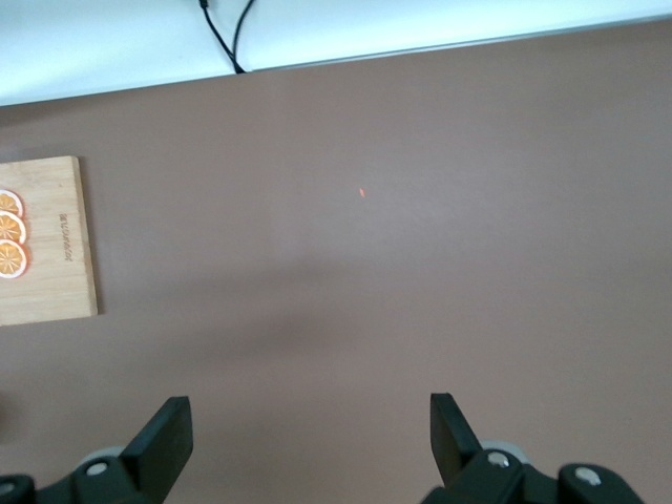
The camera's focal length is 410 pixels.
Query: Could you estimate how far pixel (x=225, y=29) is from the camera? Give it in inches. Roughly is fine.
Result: 23 inches
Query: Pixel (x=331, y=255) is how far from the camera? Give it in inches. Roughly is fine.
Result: 24 inches
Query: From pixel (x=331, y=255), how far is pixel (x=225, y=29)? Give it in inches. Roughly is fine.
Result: 14 inches
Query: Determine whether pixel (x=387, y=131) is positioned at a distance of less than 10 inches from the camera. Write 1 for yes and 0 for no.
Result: 0
